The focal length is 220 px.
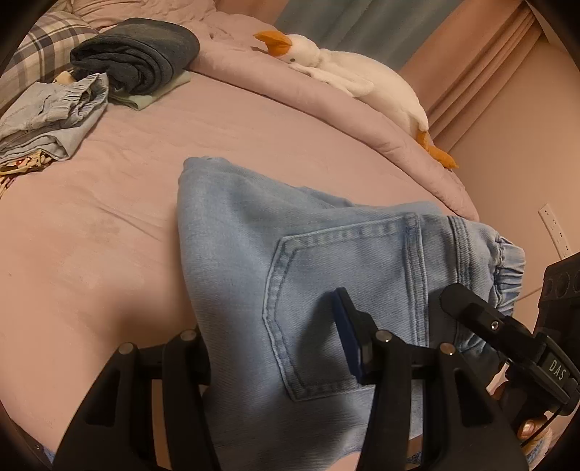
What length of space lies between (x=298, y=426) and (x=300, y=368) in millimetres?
34

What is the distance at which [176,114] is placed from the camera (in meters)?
0.264

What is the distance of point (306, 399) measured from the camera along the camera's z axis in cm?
9.3

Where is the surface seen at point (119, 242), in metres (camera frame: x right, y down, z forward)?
(-0.144, 0.004, 0.145)

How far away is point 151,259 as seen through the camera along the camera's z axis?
15.4 centimetres

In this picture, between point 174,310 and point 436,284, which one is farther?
point 174,310

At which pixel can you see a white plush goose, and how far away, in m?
[348,72], 0.548 m

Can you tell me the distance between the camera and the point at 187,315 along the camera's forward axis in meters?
0.146

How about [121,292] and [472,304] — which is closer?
[472,304]

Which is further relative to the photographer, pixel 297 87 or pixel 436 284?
pixel 297 87

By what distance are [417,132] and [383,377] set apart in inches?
33.83

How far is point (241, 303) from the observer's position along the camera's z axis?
9.9 cm

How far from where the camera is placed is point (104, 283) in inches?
4.81

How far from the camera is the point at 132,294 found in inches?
5.18

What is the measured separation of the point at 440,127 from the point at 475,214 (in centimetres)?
84.2

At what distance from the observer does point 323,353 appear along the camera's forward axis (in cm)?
10.7

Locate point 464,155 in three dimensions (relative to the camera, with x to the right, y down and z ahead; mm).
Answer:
(1215, -575, 1158)

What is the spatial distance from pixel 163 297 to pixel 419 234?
0.594 ft

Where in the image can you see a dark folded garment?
[138,58]

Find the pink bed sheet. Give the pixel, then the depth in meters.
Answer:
(109, 236), 0.141 meters
